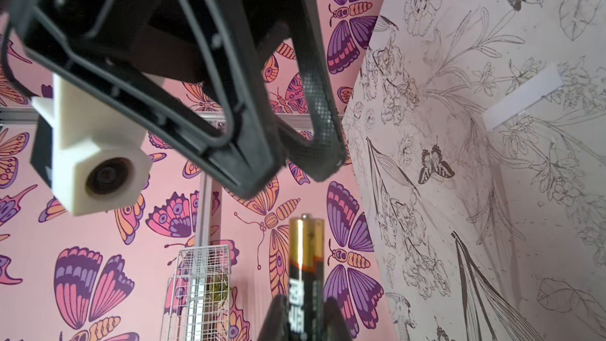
what depth is the white strip at pixel (545,82) at 11.3 in
what depth is the battery at pixel (307,229) at 3.0 in
what's the side-to-side gap from the fingers to the white strip at pixel (545,82) Right by 9.4 in
Work out how much the end effector should move sideways and vertically to point at the battery at pixel (307,229). Right by 0.0 in and up by 1.4 in
camera image wise should i go up or down to be aiming at the white strip at pixel (545,82) Up
